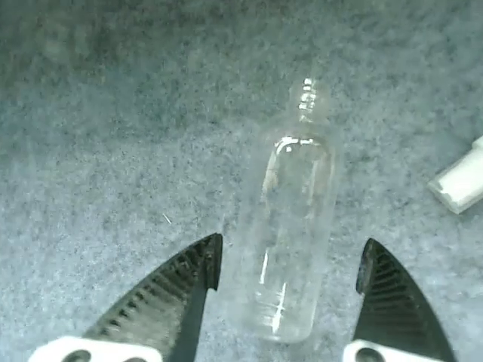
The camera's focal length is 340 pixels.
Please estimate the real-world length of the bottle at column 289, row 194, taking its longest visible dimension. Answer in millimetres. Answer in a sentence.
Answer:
Along its longest axis, the bottle at column 289, row 194 measures 136 millimetres.
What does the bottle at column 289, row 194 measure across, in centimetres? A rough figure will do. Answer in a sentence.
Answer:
The width across the bottle at column 289, row 194 works out to 5 centimetres.
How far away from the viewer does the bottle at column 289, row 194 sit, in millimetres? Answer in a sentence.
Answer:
The camera sees the bottle at column 289, row 194 at a depth of 176 millimetres.
